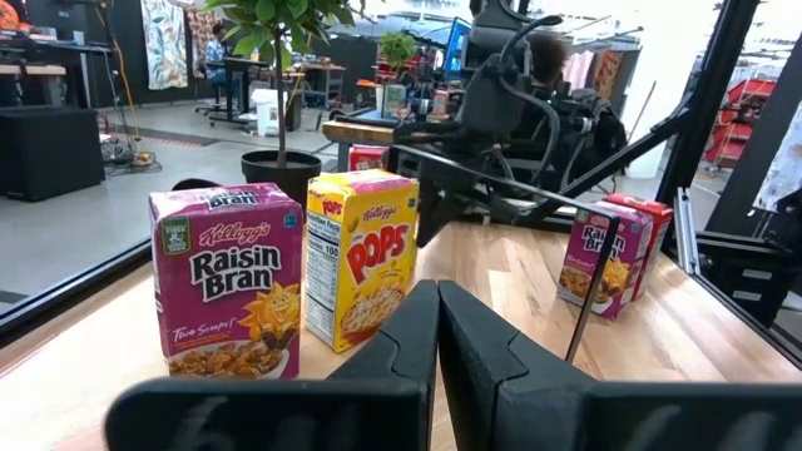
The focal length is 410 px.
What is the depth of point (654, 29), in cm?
445.7
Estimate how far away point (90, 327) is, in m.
0.345
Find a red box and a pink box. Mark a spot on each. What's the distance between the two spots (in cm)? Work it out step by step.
Red box: at (649, 207), depth: about 50.2 cm
Pink box: at (227, 229), depth: about 21.4 cm
Gap in the image plane: about 40.1 cm
Depth gap = 50.2 - 21.4 = 28.8 cm
Straight-line distance = sqrt(gap in the image plane^2 + depth gap^2) = sqrt(40.1^2 + 28.8^2) = 49.4 cm
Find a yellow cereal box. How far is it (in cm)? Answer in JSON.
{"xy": [360, 202], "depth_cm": 27.5}
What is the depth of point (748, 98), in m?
4.221
